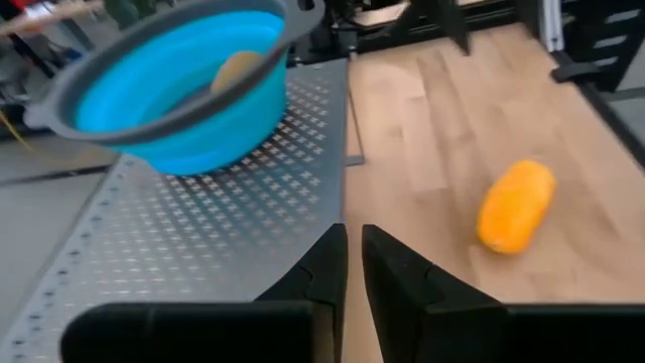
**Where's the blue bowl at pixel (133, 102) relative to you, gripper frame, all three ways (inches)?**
left by 7.6, up by 0.9, forward by 8.6

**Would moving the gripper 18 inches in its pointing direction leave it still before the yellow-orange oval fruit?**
no

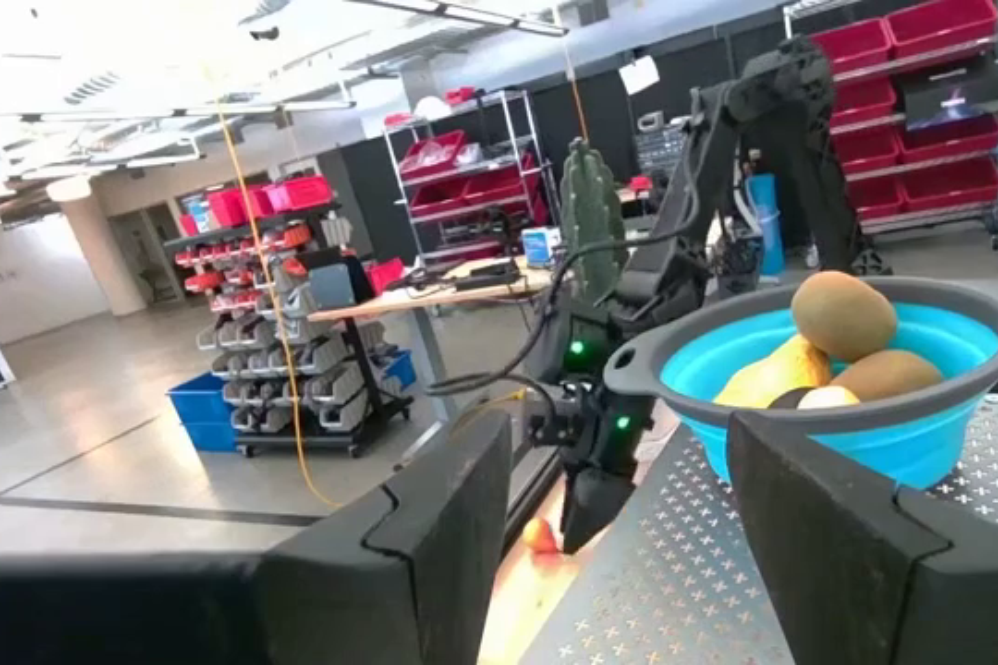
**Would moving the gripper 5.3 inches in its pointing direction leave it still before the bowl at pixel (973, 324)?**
yes

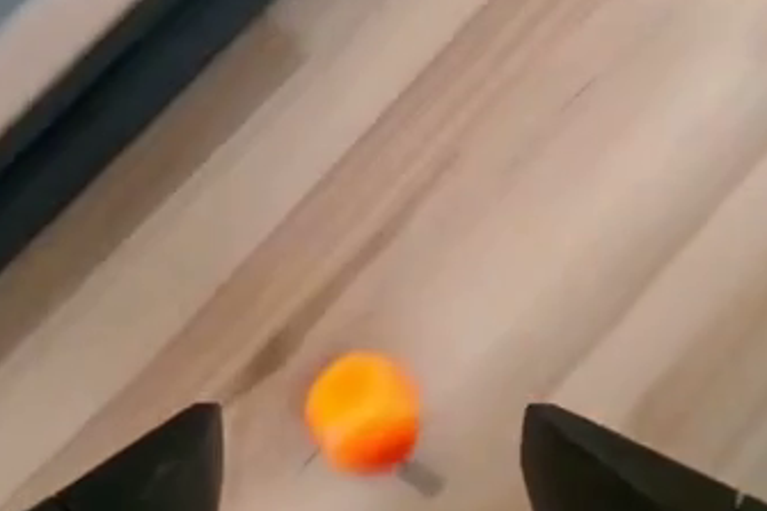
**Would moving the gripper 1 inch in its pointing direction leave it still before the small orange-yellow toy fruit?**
yes

